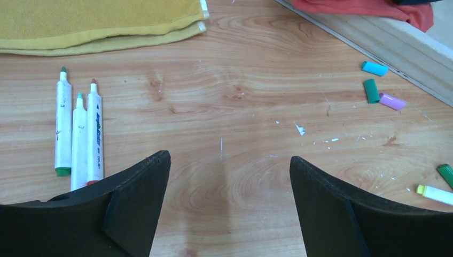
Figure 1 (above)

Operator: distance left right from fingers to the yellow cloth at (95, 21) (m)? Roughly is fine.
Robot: 0.15m to the left.
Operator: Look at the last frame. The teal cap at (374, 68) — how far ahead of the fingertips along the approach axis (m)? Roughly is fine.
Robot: 0.17m.
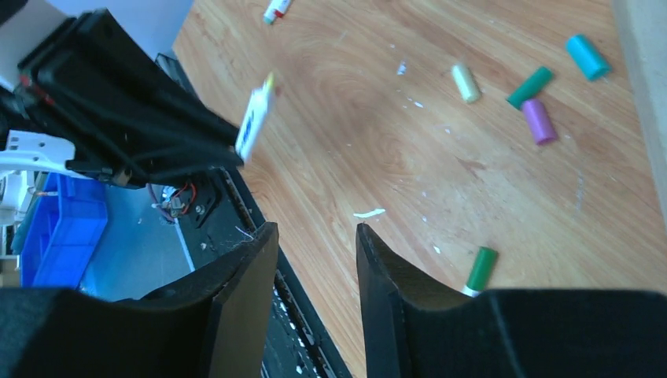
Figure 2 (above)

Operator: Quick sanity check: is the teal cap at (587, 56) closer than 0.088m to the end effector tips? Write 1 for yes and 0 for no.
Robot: 0
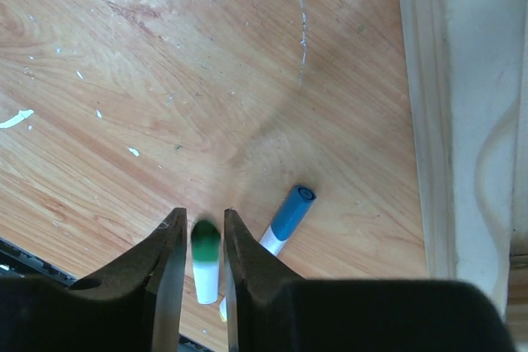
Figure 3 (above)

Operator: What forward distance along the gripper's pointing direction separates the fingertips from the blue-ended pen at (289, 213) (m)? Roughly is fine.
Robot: 0.02m.
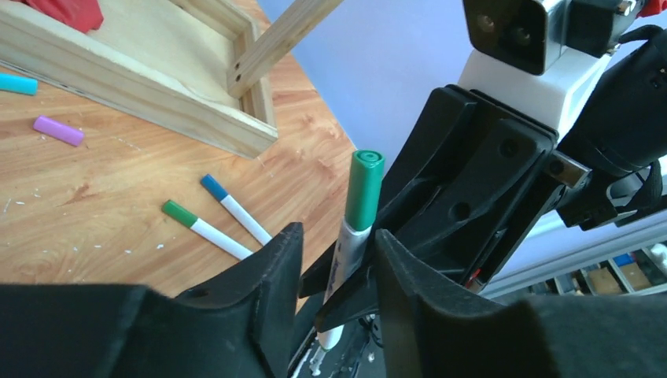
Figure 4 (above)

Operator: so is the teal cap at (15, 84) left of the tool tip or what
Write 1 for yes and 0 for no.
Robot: 1
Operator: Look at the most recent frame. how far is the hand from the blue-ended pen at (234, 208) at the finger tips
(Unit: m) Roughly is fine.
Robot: 0.24m.
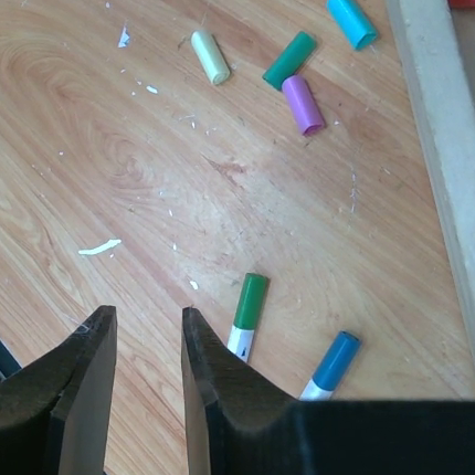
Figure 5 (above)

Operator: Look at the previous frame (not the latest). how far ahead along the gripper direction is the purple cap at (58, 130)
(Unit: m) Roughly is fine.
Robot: 0.12m.
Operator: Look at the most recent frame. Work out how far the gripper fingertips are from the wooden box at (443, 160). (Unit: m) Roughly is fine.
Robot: 0.13m.
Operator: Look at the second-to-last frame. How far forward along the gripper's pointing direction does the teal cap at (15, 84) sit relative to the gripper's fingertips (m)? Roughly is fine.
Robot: 0.14m.
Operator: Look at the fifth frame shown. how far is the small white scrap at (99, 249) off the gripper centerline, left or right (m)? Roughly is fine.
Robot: 0.04m to the left.
